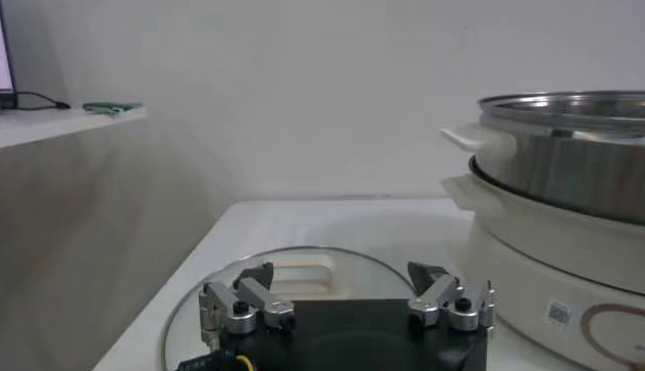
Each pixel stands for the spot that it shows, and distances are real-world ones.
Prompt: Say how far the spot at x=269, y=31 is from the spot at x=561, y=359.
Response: 63.7 centimetres.

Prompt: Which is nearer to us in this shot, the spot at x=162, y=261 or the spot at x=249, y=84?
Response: The spot at x=249, y=84.

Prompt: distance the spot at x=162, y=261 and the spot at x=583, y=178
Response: 82.6 centimetres.

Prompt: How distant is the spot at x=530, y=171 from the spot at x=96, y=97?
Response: 77.9 centimetres.

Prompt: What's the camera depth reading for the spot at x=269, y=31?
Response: 62.4 centimetres.

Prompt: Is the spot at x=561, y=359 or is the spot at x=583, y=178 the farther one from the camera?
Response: The spot at x=561, y=359.

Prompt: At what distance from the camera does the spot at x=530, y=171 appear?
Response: 27.3 centimetres.

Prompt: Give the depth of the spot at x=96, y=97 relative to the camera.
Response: 68.7 centimetres.

